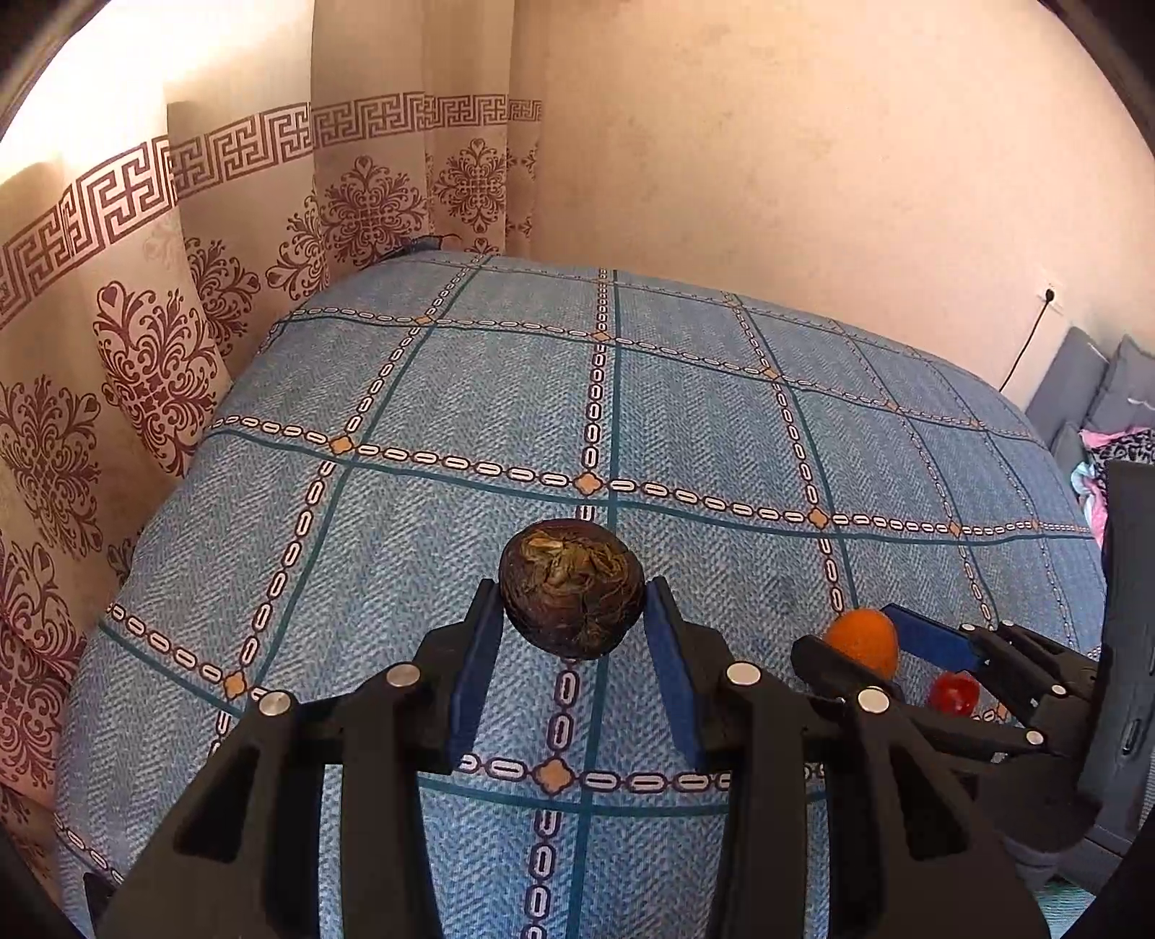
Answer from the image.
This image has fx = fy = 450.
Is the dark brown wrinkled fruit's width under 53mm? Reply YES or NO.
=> YES
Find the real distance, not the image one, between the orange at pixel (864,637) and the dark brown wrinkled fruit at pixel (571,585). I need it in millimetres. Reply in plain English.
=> approx 129mm
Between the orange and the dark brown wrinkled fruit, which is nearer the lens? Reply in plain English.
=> Closer: the dark brown wrinkled fruit
